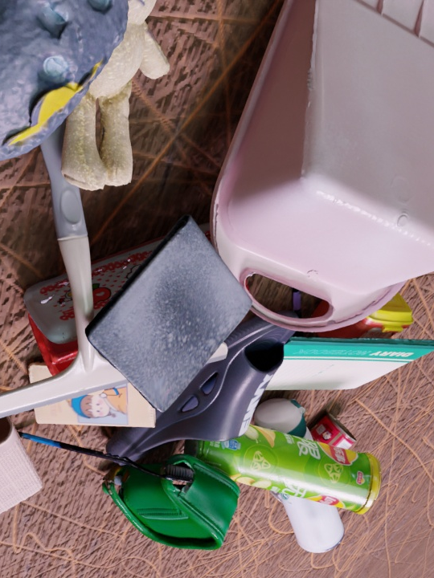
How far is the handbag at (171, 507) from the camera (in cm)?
81.6
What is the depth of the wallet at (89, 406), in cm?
68.9
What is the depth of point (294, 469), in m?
0.815
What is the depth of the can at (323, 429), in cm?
102.2
